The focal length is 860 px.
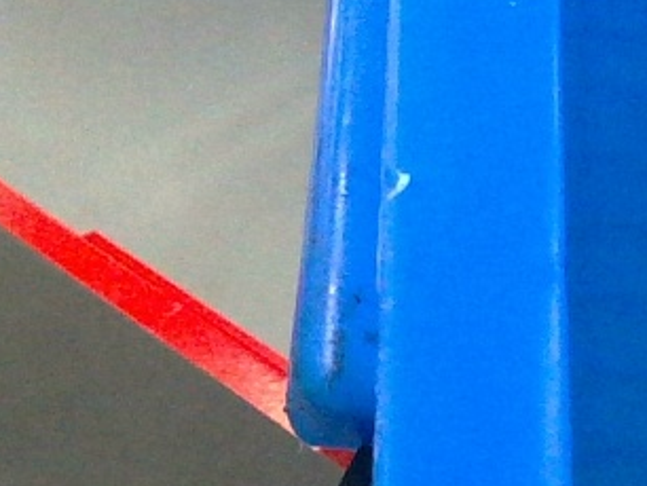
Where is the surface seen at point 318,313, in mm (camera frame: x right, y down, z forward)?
(0, 7, 84)

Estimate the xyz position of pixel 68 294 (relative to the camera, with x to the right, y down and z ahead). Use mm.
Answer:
(-150, 31, 510)

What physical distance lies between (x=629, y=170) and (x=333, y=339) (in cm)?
18.4

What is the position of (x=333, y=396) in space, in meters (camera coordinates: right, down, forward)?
(0.001, 0.014, 0.080)

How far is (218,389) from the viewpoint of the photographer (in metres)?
0.46

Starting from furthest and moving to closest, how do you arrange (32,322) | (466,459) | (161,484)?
(32,322) > (161,484) > (466,459)

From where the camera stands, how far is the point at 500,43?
7.3 centimetres

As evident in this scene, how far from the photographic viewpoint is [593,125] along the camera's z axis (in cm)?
24.4

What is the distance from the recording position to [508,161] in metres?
0.07

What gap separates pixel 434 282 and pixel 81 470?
384 mm

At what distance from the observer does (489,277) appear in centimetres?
6.8

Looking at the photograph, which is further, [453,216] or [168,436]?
[168,436]

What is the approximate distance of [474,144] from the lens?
0.07m

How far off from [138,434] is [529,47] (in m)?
0.39

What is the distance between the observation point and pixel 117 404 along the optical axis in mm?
447

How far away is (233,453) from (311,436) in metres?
0.35

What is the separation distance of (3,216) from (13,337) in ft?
0.37

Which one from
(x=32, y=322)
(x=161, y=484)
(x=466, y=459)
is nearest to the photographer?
(x=466, y=459)

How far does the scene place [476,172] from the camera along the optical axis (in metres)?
0.07

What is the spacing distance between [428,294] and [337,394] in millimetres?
17

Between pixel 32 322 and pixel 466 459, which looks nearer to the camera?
pixel 466 459

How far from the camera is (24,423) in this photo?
0.43 metres

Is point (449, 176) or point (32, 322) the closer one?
point (449, 176)
